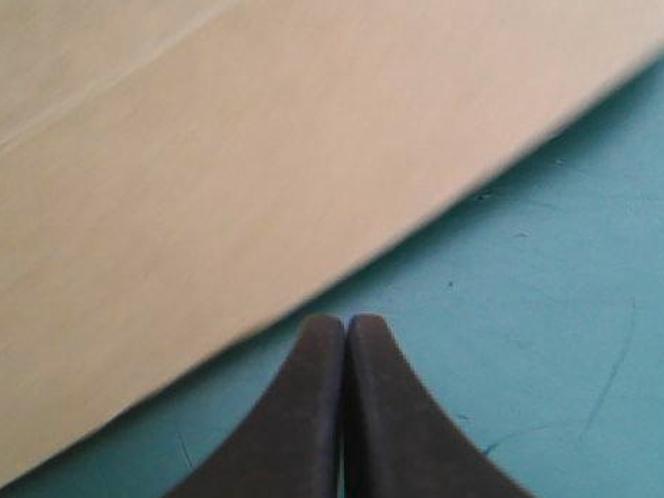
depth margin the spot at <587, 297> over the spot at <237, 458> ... 0.141 meters.
